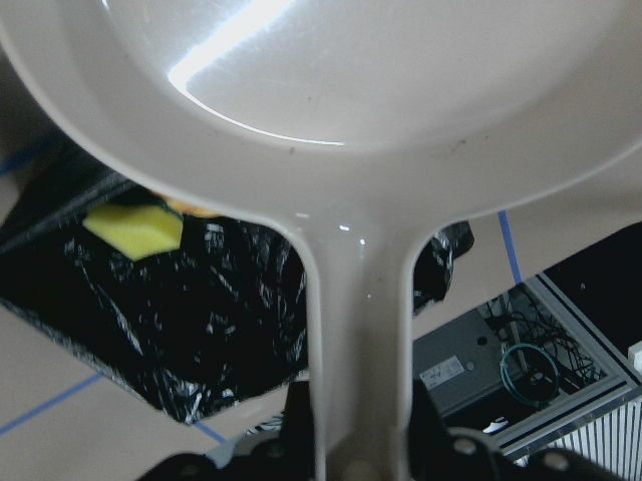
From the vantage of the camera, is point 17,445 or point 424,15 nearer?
point 424,15

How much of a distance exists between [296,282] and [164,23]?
0.31 m

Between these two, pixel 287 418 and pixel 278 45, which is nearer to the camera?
pixel 287 418

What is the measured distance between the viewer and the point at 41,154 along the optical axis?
357 mm

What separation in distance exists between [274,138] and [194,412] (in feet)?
1.08

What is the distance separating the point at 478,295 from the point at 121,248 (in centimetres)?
46.2

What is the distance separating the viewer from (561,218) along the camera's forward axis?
0.60 m

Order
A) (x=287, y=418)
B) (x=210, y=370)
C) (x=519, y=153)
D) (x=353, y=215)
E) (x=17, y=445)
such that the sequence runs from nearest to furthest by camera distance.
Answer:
1. (x=287, y=418)
2. (x=353, y=215)
3. (x=519, y=153)
4. (x=210, y=370)
5. (x=17, y=445)

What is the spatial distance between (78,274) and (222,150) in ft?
0.79

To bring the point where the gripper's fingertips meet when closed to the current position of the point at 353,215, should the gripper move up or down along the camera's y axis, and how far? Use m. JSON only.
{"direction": "up", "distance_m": 0.067}

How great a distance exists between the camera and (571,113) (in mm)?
179

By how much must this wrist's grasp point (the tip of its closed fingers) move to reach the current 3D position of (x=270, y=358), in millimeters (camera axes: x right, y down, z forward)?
(-65, 60, 310)

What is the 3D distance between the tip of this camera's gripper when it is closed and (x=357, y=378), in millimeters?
26

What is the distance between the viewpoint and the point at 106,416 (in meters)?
0.54

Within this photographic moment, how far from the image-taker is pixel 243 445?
0.12 m

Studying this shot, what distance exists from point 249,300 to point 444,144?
1.013ft

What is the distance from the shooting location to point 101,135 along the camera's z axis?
0.14 m

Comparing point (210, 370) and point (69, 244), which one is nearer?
point (69, 244)

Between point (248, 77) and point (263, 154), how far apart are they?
0.03 metres

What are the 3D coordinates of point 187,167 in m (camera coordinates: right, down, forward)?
(-0.045, -0.025, 0.156)

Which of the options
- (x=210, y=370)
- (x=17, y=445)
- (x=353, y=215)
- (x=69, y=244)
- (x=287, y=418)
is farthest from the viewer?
(x=17, y=445)

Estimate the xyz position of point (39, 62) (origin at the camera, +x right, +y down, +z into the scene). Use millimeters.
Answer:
(-85, -54, 140)

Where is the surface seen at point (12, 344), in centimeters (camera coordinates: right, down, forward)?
(-29.6, 9.8, 44.4)

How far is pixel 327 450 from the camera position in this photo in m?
0.13

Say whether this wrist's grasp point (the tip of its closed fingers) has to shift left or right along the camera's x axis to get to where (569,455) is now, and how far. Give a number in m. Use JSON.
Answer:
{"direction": "right", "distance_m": 0.043}

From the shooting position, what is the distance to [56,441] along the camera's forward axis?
0.54 meters

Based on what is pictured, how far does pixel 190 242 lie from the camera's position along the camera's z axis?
40.0 centimetres
